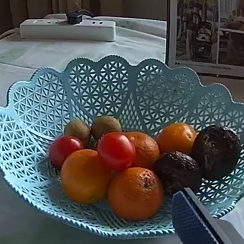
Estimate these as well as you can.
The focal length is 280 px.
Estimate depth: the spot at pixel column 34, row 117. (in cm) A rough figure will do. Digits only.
25
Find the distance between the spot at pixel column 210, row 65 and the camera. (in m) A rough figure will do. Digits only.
0.41
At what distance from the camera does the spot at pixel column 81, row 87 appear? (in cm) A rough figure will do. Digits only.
29
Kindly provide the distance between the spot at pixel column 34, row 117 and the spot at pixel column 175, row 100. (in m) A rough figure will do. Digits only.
0.14
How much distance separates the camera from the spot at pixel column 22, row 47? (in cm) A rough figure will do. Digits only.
46
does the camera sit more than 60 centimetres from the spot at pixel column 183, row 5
No.
